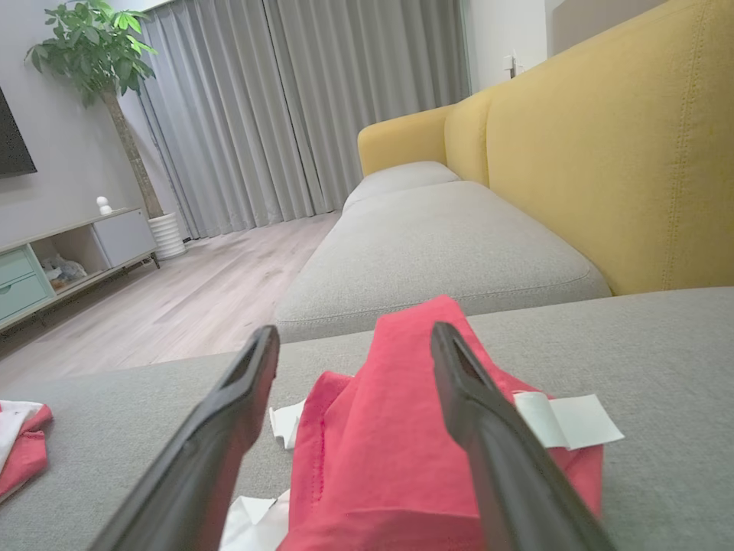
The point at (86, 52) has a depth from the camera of 261.8 cm.
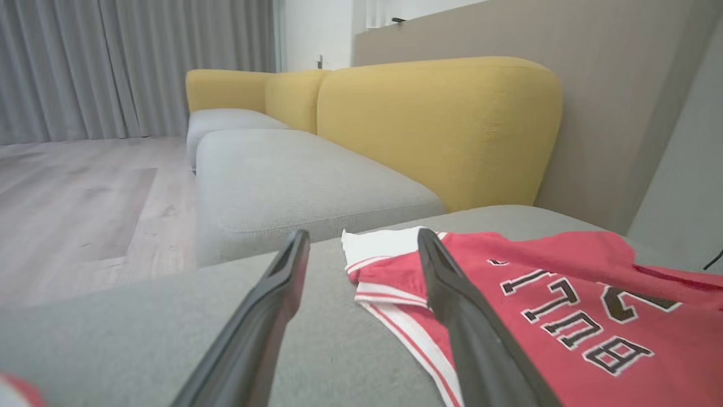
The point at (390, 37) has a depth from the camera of 137.8 cm.
